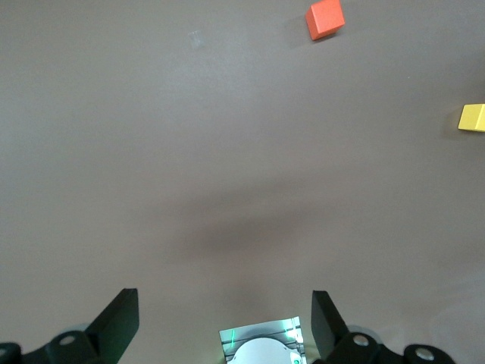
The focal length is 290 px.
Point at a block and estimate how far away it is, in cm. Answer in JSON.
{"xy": [323, 17], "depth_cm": 51.4}
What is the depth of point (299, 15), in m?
0.55
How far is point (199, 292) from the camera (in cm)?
67.8
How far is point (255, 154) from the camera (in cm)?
60.9
